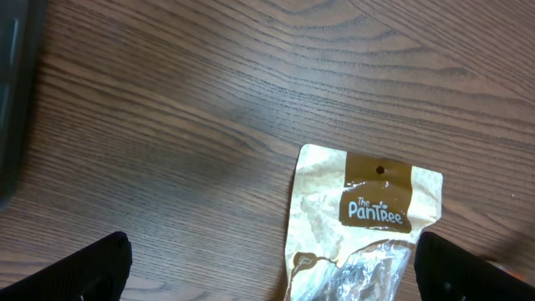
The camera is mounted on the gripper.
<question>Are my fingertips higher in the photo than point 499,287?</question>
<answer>Yes</answer>
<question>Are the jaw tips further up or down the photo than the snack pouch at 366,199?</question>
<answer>Down</answer>
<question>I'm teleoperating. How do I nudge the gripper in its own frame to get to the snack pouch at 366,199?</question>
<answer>Right 94 millimeters / down 82 millimeters / forward 141 millimeters</answer>
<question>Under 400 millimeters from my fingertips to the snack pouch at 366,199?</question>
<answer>Yes</answer>
